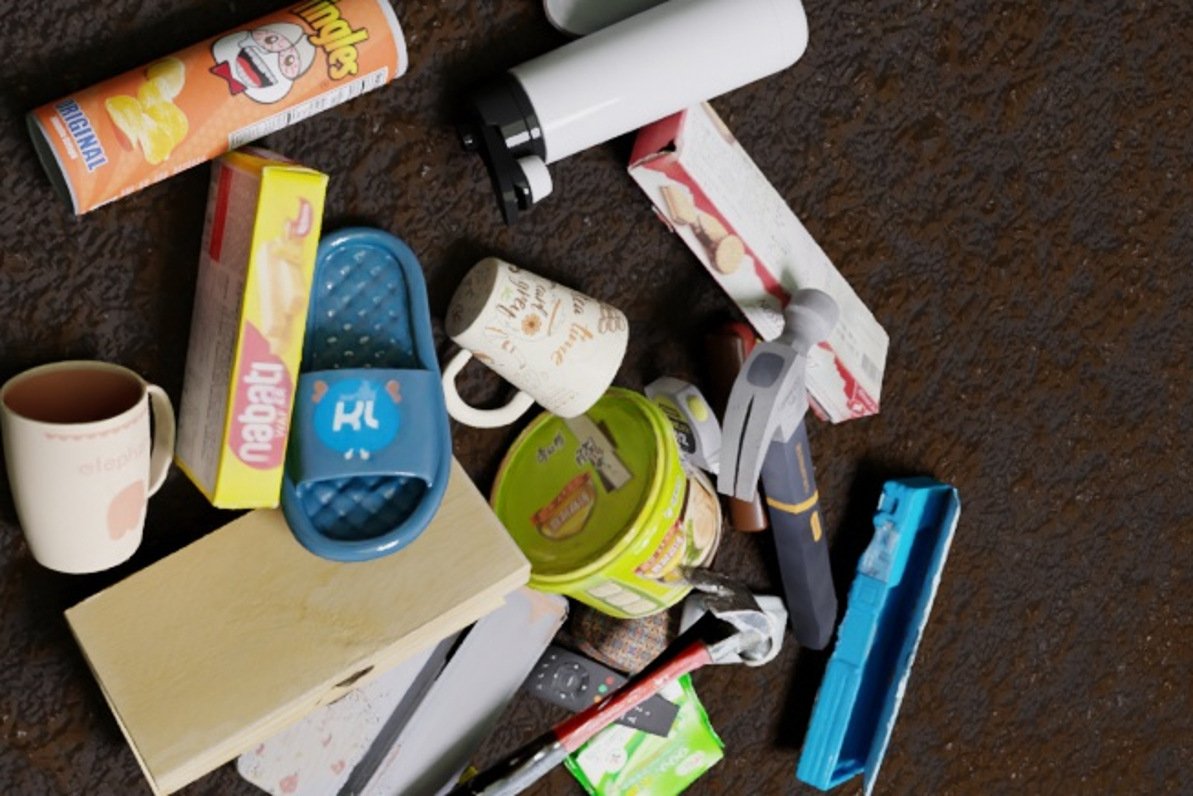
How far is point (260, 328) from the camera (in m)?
0.966
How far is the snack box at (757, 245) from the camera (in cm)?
116.4
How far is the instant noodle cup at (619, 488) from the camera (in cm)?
111.7
